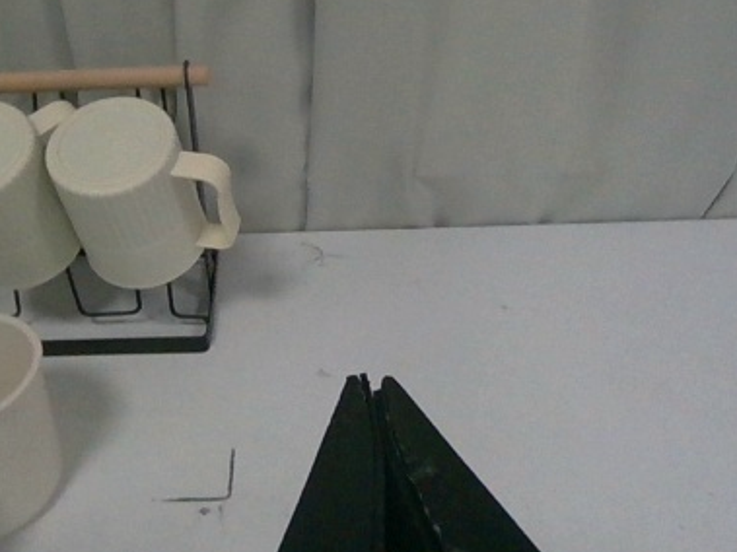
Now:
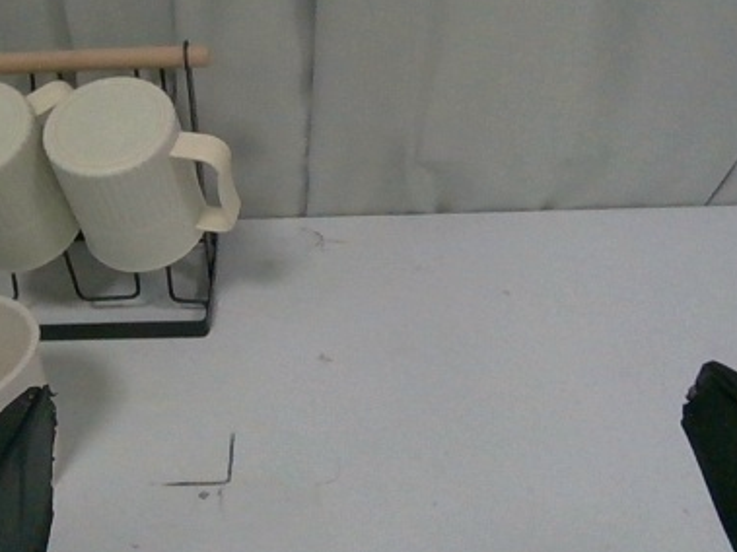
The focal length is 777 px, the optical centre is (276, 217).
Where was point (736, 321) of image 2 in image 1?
[731, 335]
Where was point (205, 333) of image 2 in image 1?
[205, 348]
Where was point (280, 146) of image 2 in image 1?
[280, 162]
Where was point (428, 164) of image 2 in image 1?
[426, 179]
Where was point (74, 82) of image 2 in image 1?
[76, 102]
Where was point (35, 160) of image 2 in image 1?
[38, 179]
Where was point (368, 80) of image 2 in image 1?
[366, 97]
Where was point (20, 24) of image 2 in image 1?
[22, 43]
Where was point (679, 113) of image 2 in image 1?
[674, 129]
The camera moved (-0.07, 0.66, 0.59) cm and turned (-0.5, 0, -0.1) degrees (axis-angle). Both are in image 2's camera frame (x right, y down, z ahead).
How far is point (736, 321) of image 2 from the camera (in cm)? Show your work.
Match in image 1: (731, 335)
Lens distortion: small
Without the rotation = (731, 335) rotated by (0.5, 0, 0.1) degrees = (730, 329)
Parallax in y = 329 - 321 = 8 px, too small to triangulate
Depth by eye: about 52.1 cm
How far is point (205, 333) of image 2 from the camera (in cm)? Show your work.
Match in image 1: (205, 348)
Lens distortion: small
Without the rotation = (205, 348) rotated by (0.5, 0, 0.1) degrees = (205, 341)
Parallax in y = 341 - 333 = 8 px, too small to triangulate
Depth by eye: about 51.7 cm
